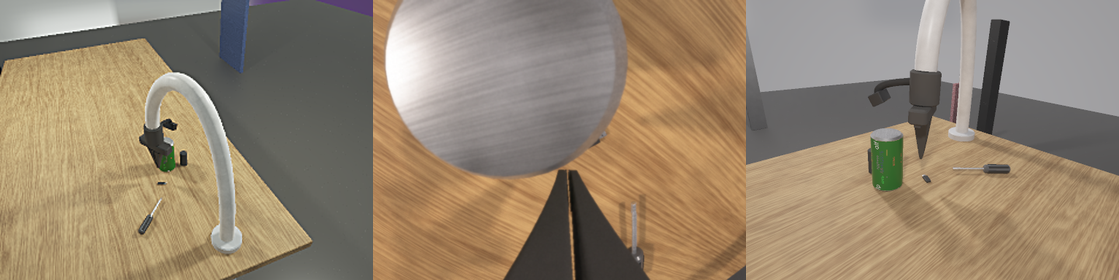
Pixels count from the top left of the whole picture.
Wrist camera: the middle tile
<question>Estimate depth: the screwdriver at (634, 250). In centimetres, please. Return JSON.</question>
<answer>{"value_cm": 24.9}</answer>
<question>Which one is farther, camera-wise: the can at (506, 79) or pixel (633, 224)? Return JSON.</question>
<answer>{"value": "pixel (633, 224)"}</answer>
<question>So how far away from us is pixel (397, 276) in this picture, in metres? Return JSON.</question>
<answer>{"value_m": 0.322}</answer>
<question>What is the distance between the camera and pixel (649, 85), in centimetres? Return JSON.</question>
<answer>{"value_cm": 18.0}</answer>
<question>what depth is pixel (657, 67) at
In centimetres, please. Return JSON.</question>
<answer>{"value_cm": 17.4}</answer>
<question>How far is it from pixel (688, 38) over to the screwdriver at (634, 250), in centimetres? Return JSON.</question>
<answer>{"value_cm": 21.5}</answer>
